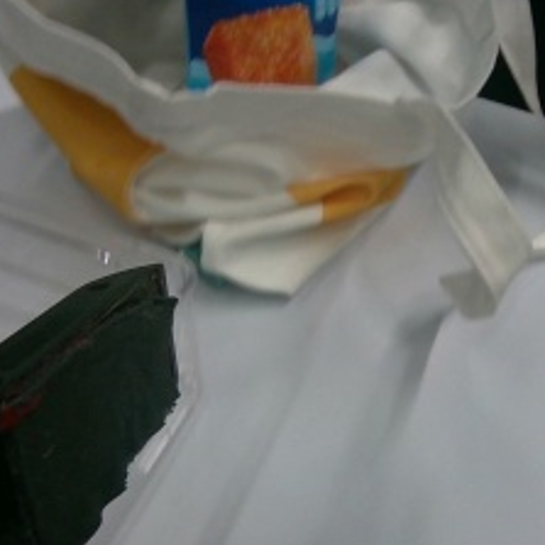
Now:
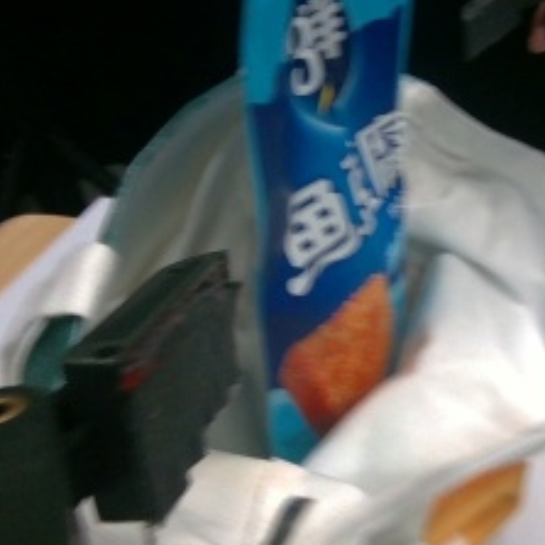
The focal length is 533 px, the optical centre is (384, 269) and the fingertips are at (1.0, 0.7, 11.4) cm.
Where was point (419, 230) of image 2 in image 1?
[362, 28]
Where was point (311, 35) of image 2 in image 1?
out of view
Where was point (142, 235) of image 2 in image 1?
out of view
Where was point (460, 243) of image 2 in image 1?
[395, 42]
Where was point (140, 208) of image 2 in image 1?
out of view
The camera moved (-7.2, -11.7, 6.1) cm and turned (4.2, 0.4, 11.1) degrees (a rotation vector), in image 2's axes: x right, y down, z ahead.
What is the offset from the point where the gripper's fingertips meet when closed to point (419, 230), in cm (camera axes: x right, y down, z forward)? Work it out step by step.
In image 1: (362, 28)
Lens distortion: small
With the camera's turn undone = (362, 28) rotated by (-4.2, -0.4, -11.1) degrees = (318, 82)
Parallax in y = 82 - 230 = -148 px
Pixels from centre = 82 - 269 = -187 px
Depth = (focal length * move down - pixels from centre * move ahead) / parallax = (533 * (-11.7) - (-187) * 6.1) / (-148) = (-6236.1 - (-1140.7)) / (-148) = -5095.4 / (-148) = 34.4 cm
Right of the camera = (x - centre x) * depth / focal length = (419 - 384) * 34.4 / 533 = 2.3 cm
Down from the camera = (y - centre y) * depth / focal length = (230 - 269) * 34.4 / 533 = -2.5 cm
From the fingertips = (right, down, depth) - fingertips = (2.3, -2.5, 34.4) - (1.0, 0.7, 11.4) = (1.3, -3.2, 23.0) cm
Between the fingers? no
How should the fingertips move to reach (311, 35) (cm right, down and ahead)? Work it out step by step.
In image 1: out of view, so can't triangulate
Estimated depth ≈ 17.8 cm
Right of the camera = (x - centre x) * depth / focal length = (311 - 384) * 17.8 / 533 = -2.4 cm
Down from the camera = (y - centre y) * depth / focal length = (35 - 269) * 17.8 / 533 = -7.8 cm
From the fingertips = (right, down, depth) - fingertips = (-2.4, -7.8, 17.8) - (1.0, 0.7, 11.4) = (-3.4, -8.5, 6.4) cm
Between the fingers? no
